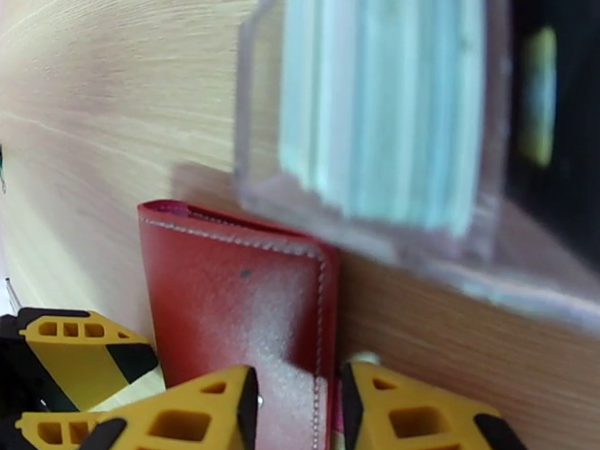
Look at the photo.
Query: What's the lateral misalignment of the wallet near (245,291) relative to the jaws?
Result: Left 1.5cm.
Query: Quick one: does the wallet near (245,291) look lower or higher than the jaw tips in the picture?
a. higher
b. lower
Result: a
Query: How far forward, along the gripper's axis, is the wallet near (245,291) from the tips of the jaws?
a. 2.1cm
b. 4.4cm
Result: a
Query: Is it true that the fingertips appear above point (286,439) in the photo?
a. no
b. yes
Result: b
